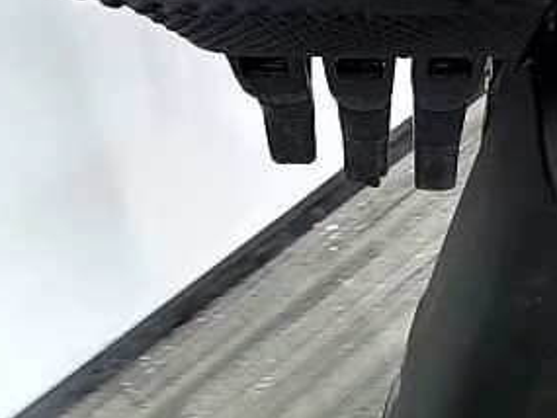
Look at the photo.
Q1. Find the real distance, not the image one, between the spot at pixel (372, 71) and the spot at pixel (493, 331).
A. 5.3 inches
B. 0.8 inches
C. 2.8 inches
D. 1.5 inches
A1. C

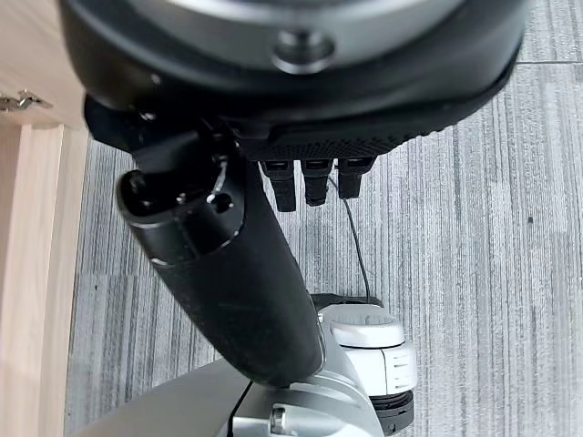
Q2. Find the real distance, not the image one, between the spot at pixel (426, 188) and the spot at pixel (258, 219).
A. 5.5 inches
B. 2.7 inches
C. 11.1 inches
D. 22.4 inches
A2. D

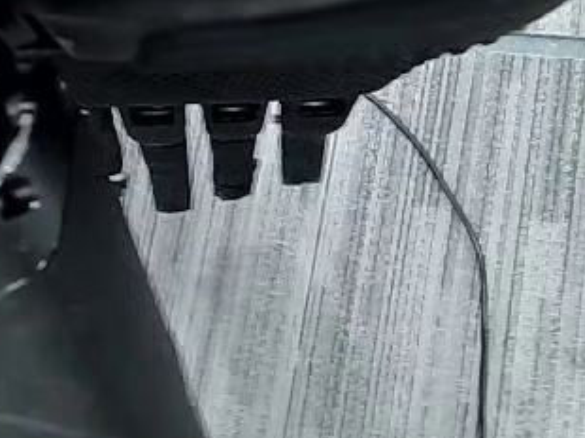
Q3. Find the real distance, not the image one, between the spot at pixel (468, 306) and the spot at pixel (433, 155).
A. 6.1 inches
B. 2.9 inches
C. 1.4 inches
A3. A

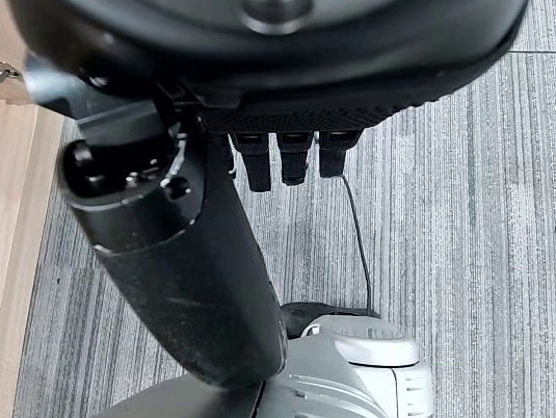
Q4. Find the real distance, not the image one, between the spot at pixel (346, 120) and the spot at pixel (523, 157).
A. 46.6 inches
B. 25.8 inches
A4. B

